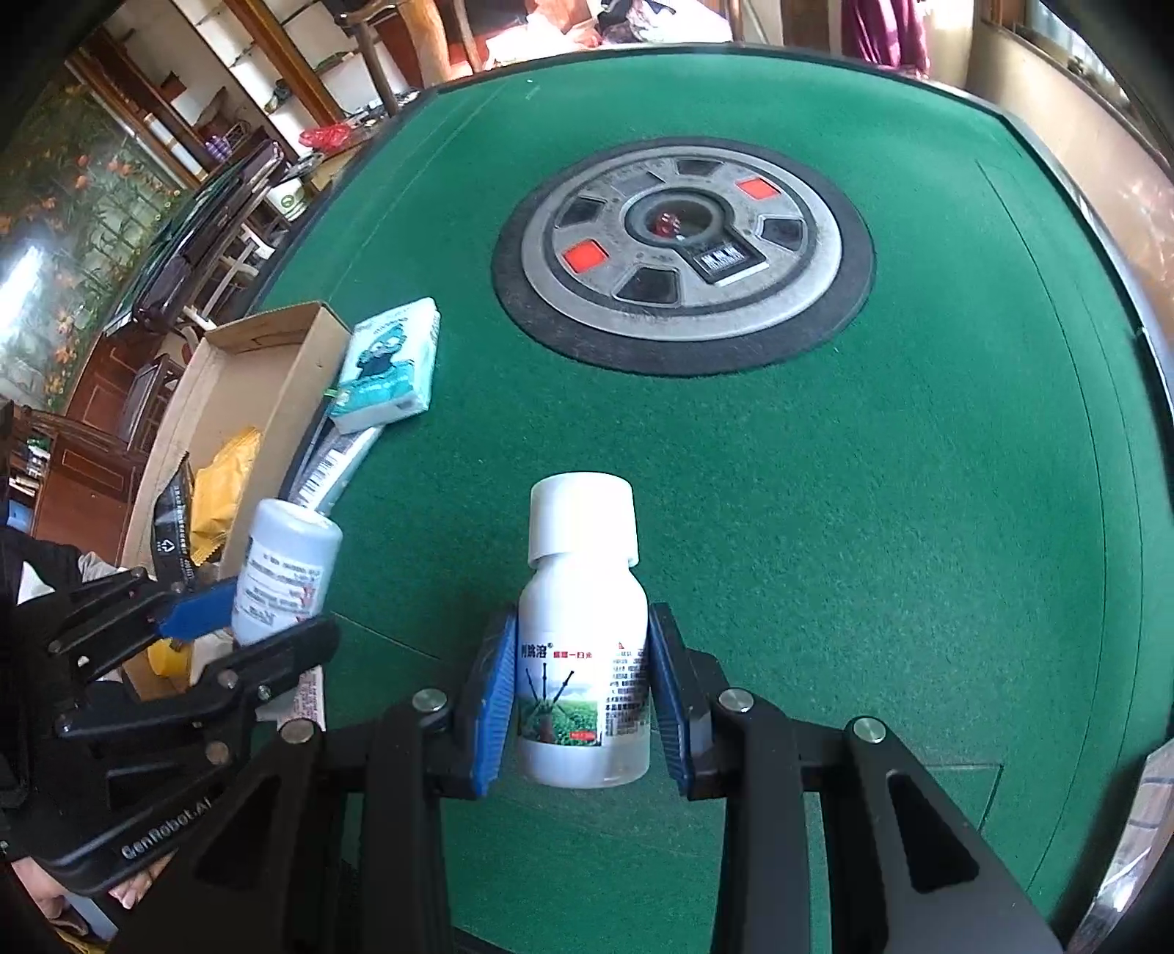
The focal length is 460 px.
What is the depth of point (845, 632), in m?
0.144
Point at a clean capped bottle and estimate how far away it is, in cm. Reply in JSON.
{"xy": [584, 654], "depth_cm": 9.7}
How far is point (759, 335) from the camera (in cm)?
19.2
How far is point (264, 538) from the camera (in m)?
0.143
